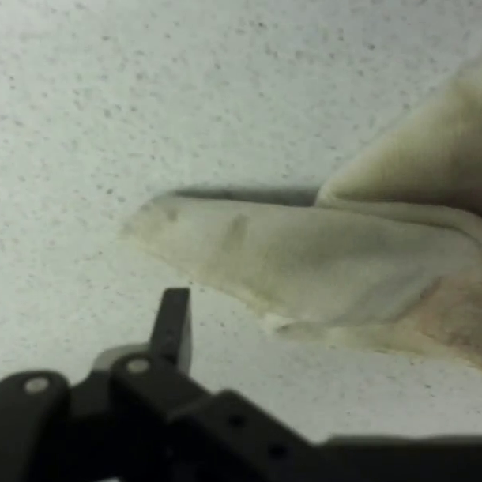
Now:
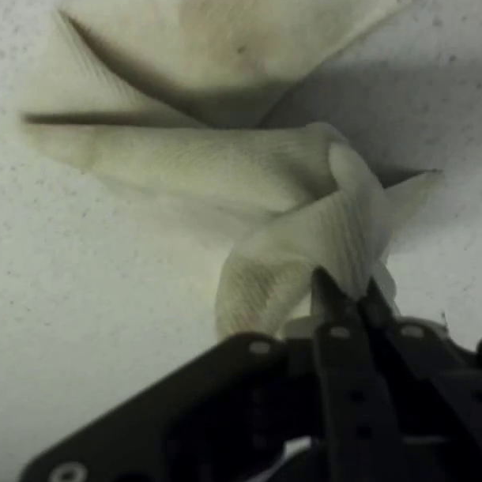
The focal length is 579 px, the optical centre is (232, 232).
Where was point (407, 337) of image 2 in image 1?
on the gripper
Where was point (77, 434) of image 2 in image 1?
on the gripper
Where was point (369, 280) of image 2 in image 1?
on the gripper
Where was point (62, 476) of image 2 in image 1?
on the gripper
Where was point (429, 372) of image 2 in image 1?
on the gripper
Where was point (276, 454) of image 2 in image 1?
on the gripper
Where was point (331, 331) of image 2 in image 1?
on the gripper
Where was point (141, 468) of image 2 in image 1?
on the gripper
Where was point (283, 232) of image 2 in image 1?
moved
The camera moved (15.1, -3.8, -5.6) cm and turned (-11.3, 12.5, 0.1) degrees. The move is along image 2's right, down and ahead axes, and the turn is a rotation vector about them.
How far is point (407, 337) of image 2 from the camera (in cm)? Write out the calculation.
In image 1: it moves with the camera, so can't triangulate
Depth by eye: about 12.6 cm
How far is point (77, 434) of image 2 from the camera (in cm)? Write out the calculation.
In image 1: it moves with the camera, so can't triangulate
Depth by eye: about 9.5 cm
